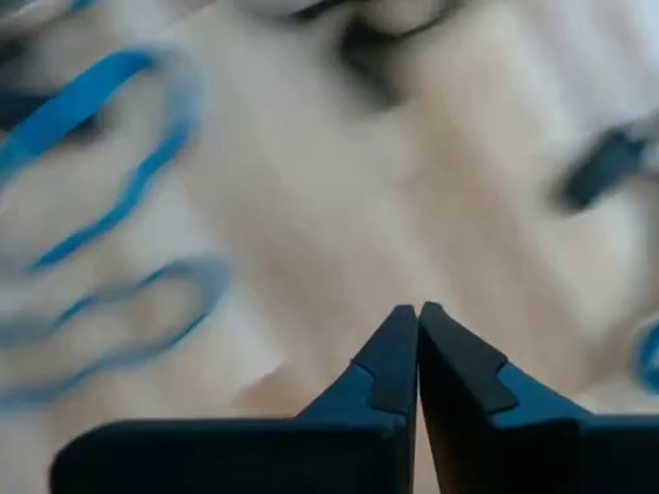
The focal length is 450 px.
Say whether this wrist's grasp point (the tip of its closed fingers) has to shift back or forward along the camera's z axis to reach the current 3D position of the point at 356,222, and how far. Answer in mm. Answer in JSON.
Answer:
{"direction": "forward", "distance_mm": 149}

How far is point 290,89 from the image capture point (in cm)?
25.5

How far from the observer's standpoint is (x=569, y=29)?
25.2 centimetres

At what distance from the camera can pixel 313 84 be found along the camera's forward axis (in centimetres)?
25.4

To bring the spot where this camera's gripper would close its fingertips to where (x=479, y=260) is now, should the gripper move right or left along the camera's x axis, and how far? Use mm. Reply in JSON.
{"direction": "right", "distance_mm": 66}

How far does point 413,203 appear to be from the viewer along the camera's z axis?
0.837 feet

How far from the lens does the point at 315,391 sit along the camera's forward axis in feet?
0.847

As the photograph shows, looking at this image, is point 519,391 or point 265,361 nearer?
point 519,391

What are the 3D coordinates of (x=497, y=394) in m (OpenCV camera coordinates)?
(0.024, 0.021, 0.061)

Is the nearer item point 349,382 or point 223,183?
point 349,382

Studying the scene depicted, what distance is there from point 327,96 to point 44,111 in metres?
0.150

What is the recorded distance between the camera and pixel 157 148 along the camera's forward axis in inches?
10.06

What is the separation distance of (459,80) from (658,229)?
15.4 centimetres

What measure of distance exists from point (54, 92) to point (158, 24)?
66mm

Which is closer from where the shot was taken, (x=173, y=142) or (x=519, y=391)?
(x=519, y=391)

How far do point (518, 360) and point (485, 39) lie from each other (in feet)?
0.630

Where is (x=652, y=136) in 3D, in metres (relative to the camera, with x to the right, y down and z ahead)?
(0.199, -0.068, 0.252)

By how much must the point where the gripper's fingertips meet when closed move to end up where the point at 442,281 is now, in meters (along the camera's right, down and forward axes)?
(0.044, 0.002, 0.149)

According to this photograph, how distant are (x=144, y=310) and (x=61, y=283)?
4.6 cm

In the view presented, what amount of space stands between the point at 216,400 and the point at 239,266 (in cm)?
7.6

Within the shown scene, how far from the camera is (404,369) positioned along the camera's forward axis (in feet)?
0.227

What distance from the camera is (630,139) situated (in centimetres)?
24.9

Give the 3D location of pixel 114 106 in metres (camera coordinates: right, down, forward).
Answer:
(-0.116, -0.076, 0.255)

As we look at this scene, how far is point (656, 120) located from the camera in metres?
0.252

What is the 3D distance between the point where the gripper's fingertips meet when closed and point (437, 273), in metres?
0.154
